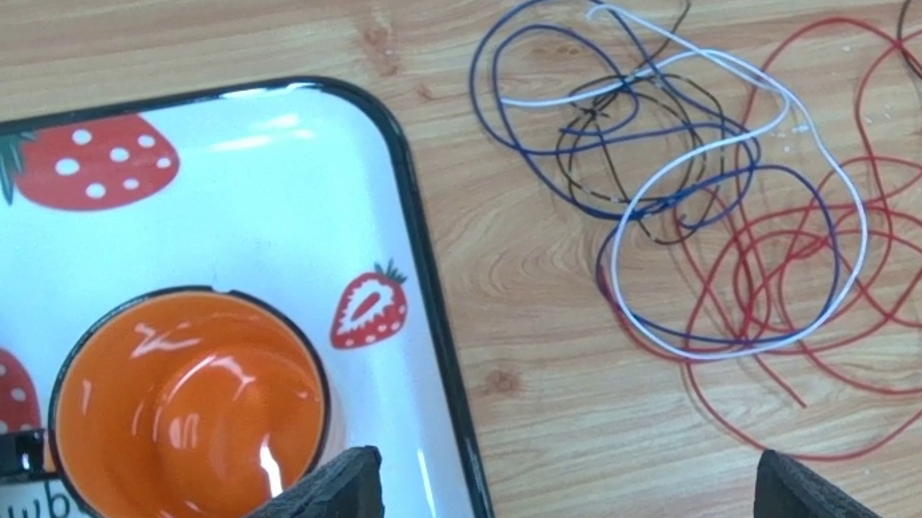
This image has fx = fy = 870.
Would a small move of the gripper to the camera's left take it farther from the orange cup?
no
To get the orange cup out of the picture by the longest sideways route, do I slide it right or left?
right
